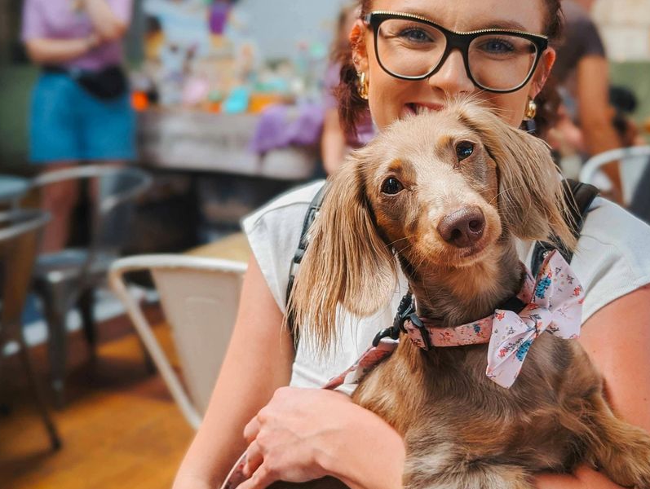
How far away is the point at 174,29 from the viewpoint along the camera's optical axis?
559 centimetres

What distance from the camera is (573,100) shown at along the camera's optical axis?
3.44 meters

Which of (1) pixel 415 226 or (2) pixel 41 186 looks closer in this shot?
(1) pixel 415 226

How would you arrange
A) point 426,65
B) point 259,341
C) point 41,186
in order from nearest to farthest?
point 426,65, point 259,341, point 41,186

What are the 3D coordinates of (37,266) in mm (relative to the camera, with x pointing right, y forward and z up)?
(-1222, 3779, -90)

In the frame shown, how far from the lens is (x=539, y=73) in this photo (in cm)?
98

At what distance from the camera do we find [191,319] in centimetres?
190

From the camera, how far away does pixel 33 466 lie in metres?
3.21

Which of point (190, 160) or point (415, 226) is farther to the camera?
point (190, 160)

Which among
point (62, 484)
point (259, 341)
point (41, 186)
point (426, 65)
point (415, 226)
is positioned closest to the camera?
point (415, 226)

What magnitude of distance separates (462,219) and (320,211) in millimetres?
171

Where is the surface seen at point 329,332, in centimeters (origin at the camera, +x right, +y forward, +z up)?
(0, 77, -8)

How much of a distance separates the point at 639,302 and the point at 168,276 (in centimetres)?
120

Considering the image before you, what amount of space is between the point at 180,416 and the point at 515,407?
9.71ft

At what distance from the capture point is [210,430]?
1.08 m

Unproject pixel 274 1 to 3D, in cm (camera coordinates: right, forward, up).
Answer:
(-32, 539, 152)

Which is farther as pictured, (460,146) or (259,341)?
(259,341)

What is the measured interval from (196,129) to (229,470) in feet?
13.6

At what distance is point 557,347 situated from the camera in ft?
2.62

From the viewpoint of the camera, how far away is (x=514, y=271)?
0.79m

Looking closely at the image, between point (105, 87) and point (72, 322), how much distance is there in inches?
50.5

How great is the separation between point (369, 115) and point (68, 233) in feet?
13.6

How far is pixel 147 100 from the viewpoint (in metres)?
5.52
